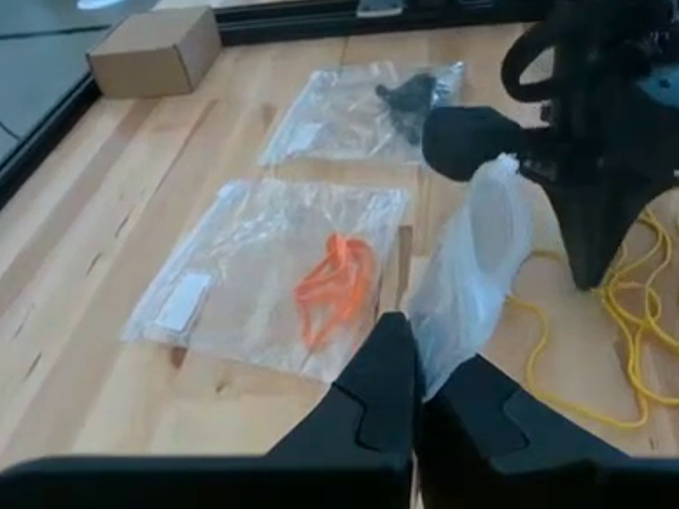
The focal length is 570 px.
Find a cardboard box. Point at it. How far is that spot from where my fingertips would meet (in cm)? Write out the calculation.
Where the fingertips would meet: pixel (408, 344), depth ≈ 11.0 cm
Cardboard box: pixel (151, 58), depth ≈ 57.5 cm
Ahead = object depth - fingertip depth = 57.5 - 11.0 = 46.5 cm
Right of the fingertips ≈ -21.9 cm
Down from the fingertips ≈ -20.9 cm
Distance = sqrt(ahead^2 + right^2 + down^2) = sqrt(46.5^2 + (-21.9)^2 + (-20.9)^2) = 55.5 cm
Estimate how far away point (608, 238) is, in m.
0.31
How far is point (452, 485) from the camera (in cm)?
7.1
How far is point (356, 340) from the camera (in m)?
0.34
